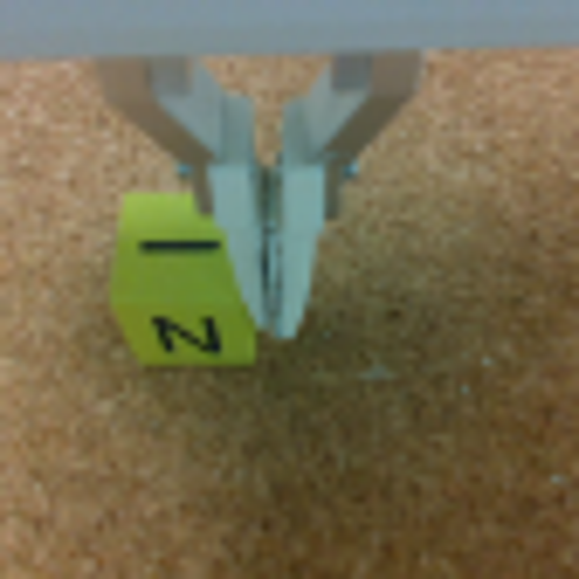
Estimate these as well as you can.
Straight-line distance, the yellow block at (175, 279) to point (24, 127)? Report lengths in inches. 4.3
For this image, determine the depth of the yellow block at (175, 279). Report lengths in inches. 7.0
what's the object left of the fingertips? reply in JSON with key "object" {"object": "yellow-green block with black markings"}
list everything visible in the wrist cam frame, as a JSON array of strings ["gripper", "yellow-green block with black markings", "speckled brown cork-like surface"]
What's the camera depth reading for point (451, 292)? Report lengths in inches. 8.5
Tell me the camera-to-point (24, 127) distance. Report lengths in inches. 9.8
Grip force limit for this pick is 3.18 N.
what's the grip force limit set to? 3.18 N
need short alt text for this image Robot gripper beside a marked yellow-green block
